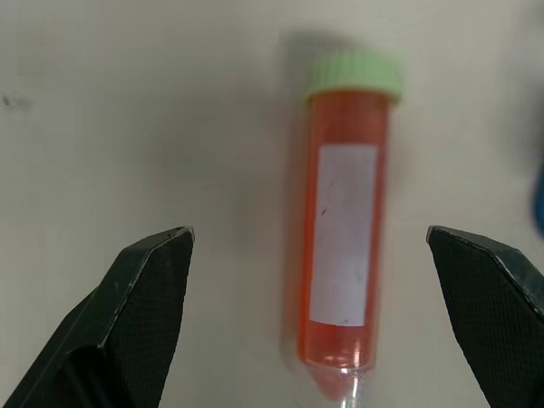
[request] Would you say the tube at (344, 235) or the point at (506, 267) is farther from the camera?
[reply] tube at (344, 235)
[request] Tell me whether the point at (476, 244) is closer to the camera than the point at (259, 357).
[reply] Yes
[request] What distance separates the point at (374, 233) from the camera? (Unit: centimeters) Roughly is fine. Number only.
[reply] 12
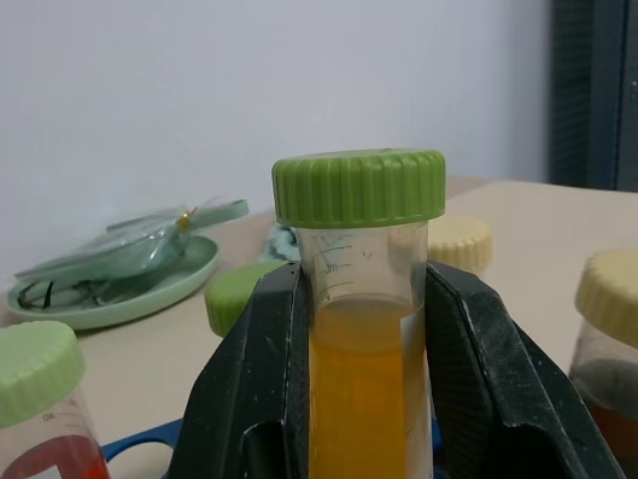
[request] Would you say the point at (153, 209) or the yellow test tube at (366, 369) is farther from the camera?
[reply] point at (153, 209)
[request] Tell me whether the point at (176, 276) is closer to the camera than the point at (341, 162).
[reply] No
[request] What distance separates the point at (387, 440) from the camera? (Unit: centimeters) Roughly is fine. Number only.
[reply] 9
